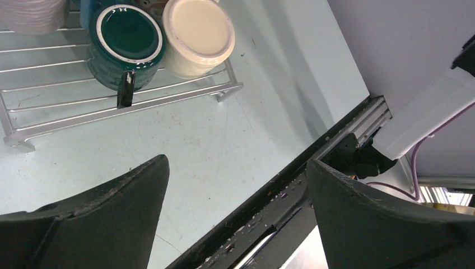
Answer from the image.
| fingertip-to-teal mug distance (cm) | 20.4 |
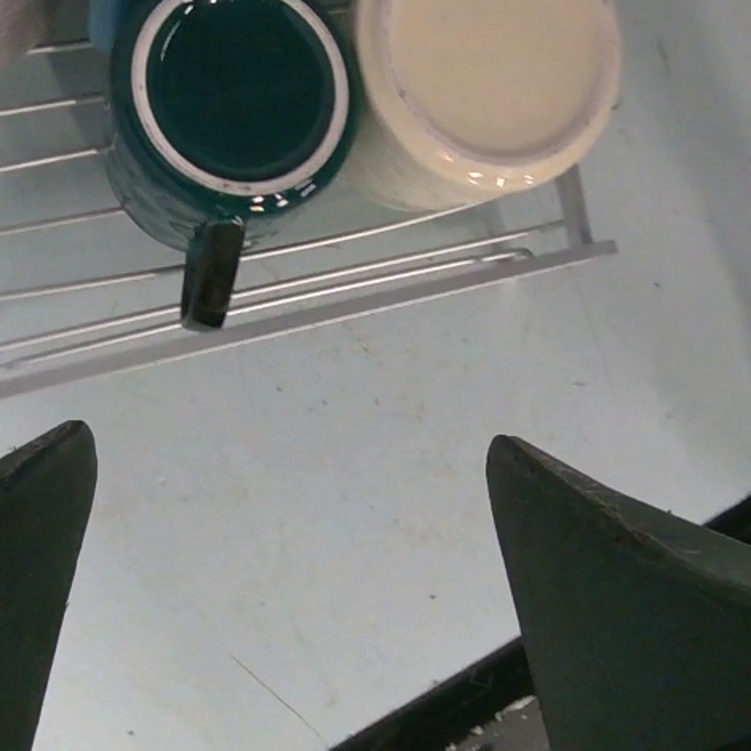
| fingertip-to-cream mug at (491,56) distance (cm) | 16.9 |
